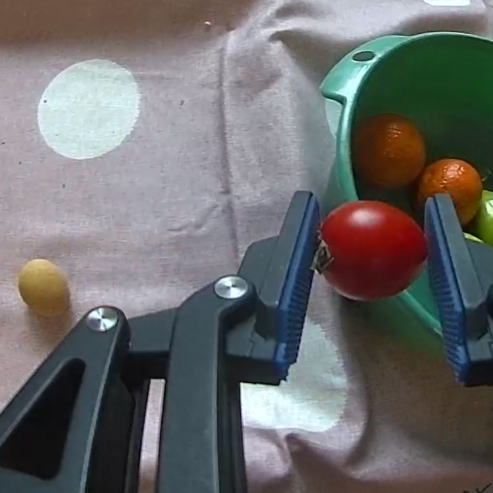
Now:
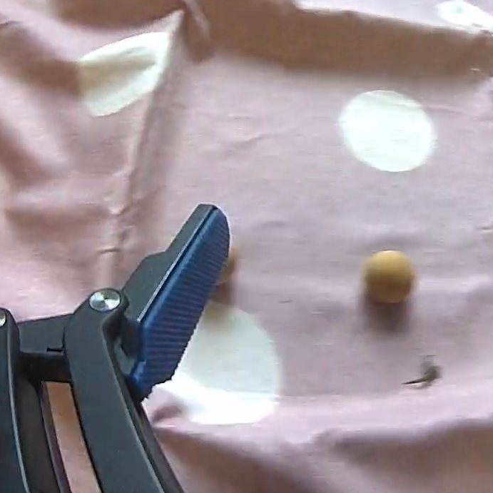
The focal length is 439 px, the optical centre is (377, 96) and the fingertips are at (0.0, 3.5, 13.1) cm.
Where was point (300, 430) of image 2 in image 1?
out of view
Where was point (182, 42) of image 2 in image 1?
out of view
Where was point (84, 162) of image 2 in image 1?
out of view
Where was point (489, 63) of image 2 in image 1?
[226, 13]
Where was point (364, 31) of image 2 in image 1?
out of view
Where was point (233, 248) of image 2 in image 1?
out of view
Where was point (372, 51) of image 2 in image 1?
[91, 14]
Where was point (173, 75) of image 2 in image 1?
out of view
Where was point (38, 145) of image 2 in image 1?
out of view
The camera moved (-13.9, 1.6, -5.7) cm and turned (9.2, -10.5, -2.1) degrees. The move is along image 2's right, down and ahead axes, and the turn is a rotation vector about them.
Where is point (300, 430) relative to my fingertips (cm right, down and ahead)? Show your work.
Same point in image 1: out of view, so can't triangulate
Depth by eye: about 13.4 cm
Right of the camera: about -3.0 cm
Down from the camera: about 13.2 cm
From the fingertips = (right, down, depth) - fingertips = (-3.0, 13.2, 13.4) - (0.0, 3.5, 13.1) = (-3.0, 9.7, 0.3) cm
Between the fingers? no
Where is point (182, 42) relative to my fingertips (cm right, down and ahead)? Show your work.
Same point in image 1: out of view, so can't triangulate
Depth by eye: about 27.4 cm
Right of the camera: about -13.2 cm
Down from the camera: about -3.7 cm
From the fingertips = (right, down, depth) - fingertips = (-13.2, -3.7, 27.4) - (0.0, 3.5, 13.1) = (-13.2, -7.2, 14.3) cm
Between the fingers? no
